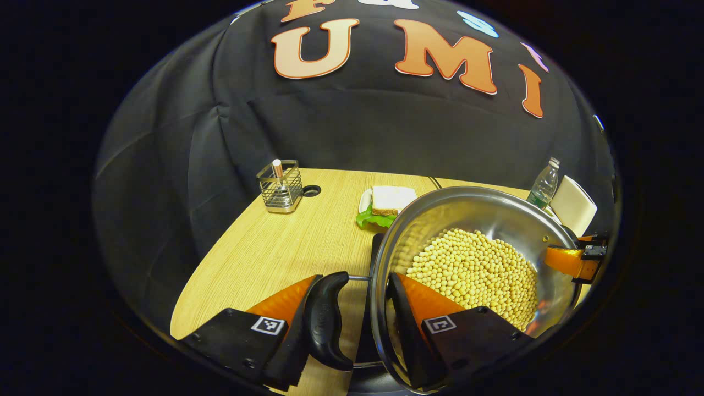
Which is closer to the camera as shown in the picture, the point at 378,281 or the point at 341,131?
the point at 378,281

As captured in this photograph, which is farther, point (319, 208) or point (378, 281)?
point (319, 208)

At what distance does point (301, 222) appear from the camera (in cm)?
32.1

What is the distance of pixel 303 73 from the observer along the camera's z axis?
1.240 ft

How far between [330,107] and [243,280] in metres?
0.535

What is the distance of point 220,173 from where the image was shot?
18.51 inches

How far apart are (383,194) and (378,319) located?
0.301 metres

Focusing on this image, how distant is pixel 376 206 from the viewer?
0.319 meters

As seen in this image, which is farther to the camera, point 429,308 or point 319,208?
point 319,208

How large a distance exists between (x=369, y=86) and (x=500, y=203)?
458 mm

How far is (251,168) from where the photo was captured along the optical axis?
55.7 cm

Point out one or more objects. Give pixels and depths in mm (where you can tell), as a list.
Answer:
- steel pot [473, 208]: 192 mm
- plate [365, 199]: 384 mm
- wire rack [280, 187]

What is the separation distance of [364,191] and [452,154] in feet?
1.111

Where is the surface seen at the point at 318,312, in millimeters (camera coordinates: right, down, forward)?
(-19, 74, 79)

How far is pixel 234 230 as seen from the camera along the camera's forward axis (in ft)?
0.932

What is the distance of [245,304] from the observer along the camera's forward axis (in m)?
0.164

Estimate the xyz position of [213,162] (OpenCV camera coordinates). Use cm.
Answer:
(-46.7, -14.2, 43.9)

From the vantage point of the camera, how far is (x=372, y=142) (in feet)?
1.702
